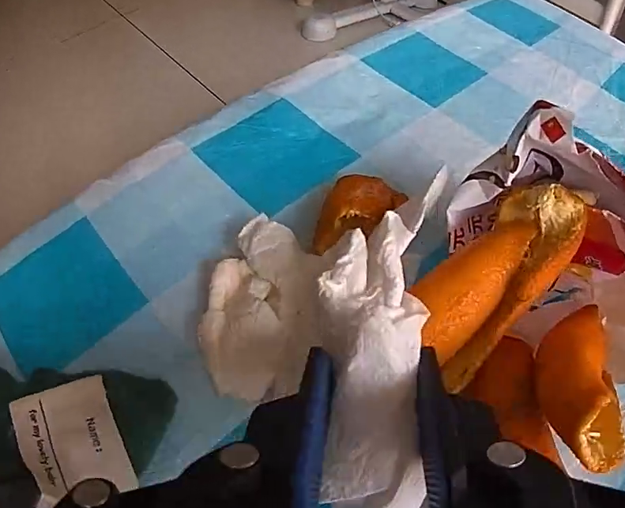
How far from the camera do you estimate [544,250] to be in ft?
0.41

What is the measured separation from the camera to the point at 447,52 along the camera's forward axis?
269 millimetres

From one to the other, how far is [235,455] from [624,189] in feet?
0.40

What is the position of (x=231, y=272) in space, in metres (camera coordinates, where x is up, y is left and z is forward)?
(-0.006, 0.027, 0.161)

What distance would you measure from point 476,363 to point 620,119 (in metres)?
0.21

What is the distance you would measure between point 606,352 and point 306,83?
0.19m

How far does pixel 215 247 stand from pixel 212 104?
823mm

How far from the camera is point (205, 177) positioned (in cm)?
20.3

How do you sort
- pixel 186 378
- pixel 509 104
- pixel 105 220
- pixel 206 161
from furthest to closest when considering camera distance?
pixel 509 104 > pixel 206 161 > pixel 105 220 > pixel 186 378

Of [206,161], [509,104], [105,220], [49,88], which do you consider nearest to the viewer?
[105,220]

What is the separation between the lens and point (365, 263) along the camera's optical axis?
124mm

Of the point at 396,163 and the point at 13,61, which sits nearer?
the point at 396,163

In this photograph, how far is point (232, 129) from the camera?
0.726 feet

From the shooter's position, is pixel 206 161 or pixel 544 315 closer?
pixel 544 315

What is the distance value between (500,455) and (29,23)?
172.8 cm

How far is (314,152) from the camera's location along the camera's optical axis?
0.21m

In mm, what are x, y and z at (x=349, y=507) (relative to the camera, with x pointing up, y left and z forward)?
(-59, -7, 103)

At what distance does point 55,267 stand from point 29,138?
92.0 centimetres

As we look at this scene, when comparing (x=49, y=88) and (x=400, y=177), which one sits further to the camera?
(x=49, y=88)

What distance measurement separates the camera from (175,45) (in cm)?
108.8

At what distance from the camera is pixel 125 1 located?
1.28 metres

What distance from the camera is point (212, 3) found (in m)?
1.23

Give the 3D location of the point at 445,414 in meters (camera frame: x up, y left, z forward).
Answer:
(-0.031, -0.025, 0.087)
